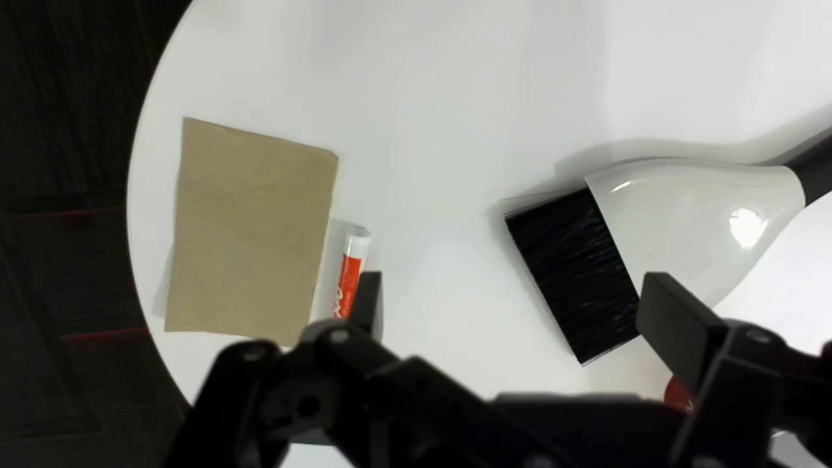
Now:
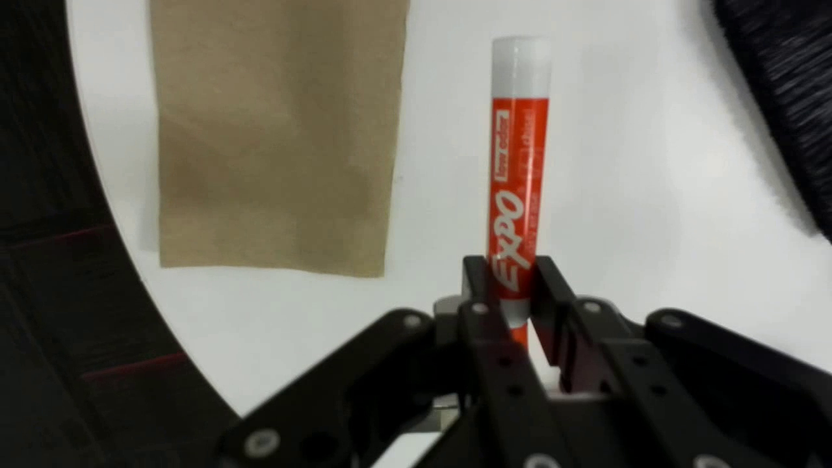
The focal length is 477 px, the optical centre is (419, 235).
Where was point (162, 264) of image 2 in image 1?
[166, 329]
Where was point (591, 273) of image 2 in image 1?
[434, 359]
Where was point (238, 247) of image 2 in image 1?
[214, 321]
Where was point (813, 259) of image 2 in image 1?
[572, 366]
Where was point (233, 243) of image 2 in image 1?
[211, 318]
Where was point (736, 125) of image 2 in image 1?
[524, 287]
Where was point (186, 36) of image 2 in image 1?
[197, 204]
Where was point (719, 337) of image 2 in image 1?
on the gripper
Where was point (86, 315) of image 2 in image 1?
[72, 285]
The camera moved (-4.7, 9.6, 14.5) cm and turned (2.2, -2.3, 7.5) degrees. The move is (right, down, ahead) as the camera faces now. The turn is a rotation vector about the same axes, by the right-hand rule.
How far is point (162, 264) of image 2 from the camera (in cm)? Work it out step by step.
Match in image 1: (166, 329)
Lens distortion: small
Without the rotation = (166, 329) rotated by (-2.2, 2.3, -7.5) degrees = (203, 377)
Parallax in y = 377 - 264 = 113 px
Pixels from centre = 377 - 235 = 142 px
Depth = (focal length × move down - pixels from centre × move ahead) / parallax = (477 × 9.6 - 142 × 14.5) / 113 = (4579.2 - 2059) / 113 = 2520.2 / 113 = 22.3 cm
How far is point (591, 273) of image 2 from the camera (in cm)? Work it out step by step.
Match in image 1: (434, 359)
Lens distortion: small
Without the rotation = (434, 359) rotated by (-2.2, 2.3, -7.5) degrees = (471, 375)
Parallax in x = 471 - 591 = -120 px
Pixels from centre = 471 - 419 = 52 px
Depth = (focal length × move right - pixels from centre × move ahead) / parallax = (477 × (-4.7) - 52 × 14.5) / (-120) = (-2241.9 - 754) / (-120) = -2995.9 / (-120) = 25.0 cm
